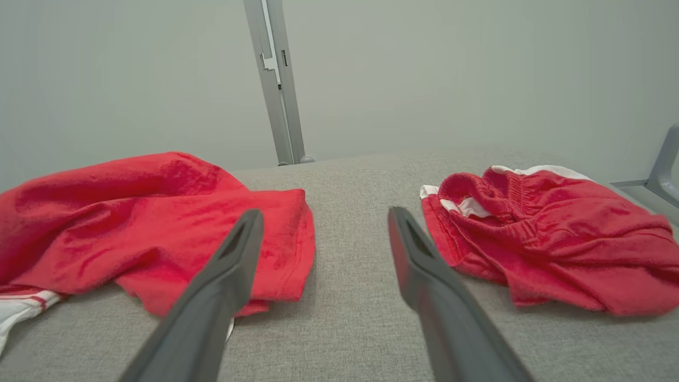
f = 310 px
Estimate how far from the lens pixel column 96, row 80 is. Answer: around 68.4 centimeters
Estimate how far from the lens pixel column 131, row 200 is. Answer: around 31.4 centimeters
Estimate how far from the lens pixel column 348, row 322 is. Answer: around 22.7 centimeters
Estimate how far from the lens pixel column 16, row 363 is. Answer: around 20.6 centimeters
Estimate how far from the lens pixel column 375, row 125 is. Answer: around 79.1 centimeters
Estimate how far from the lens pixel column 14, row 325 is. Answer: around 23.5 centimeters
